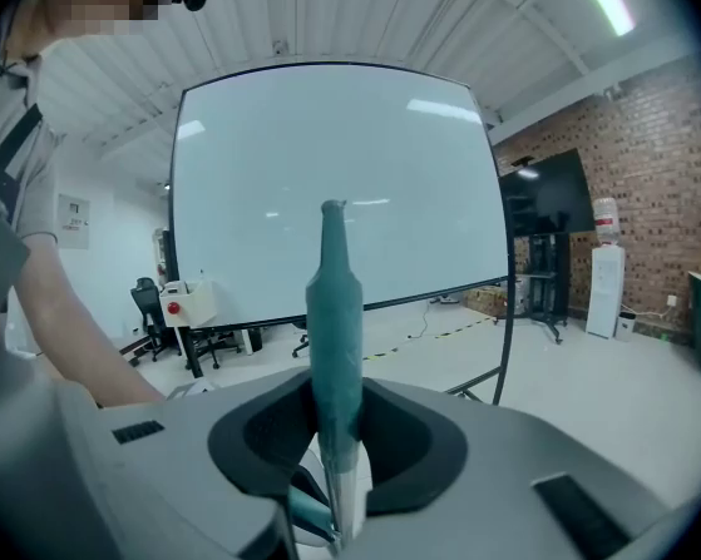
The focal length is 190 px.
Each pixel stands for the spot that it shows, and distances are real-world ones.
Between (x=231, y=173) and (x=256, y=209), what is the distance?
0.131 metres

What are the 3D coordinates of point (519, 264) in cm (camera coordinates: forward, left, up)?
(211.2, -233.4, 20.5)

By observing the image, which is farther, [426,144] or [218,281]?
[426,144]

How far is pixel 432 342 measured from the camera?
69.59 inches

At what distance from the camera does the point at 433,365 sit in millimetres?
1408

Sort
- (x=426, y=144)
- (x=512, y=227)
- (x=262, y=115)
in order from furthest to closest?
1. (x=512, y=227)
2. (x=426, y=144)
3. (x=262, y=115)

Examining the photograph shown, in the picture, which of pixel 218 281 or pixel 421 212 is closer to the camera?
pixel 218 281

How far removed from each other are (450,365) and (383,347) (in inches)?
27.10

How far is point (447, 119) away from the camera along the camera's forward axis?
512 millimetres

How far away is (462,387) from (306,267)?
754 millimetres

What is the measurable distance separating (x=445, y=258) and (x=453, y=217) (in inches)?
5.47

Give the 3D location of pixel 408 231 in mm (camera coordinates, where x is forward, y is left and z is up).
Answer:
(533, -169, 143)

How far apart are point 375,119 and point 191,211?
0.595 m

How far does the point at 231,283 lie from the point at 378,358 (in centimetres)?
151.7

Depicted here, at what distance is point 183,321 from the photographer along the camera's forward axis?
13.60 inches

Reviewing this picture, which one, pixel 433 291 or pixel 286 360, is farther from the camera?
pixel 286 360

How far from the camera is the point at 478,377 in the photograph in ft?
2.206

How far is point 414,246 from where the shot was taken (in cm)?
54.4

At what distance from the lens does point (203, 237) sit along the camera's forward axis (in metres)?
0.421

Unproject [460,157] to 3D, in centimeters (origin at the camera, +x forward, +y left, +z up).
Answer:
(53.9, -38.6, 42.7)

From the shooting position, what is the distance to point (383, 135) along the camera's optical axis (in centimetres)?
48.1

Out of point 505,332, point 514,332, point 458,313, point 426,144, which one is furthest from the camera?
point 458,313

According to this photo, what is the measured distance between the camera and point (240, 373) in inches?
61.38
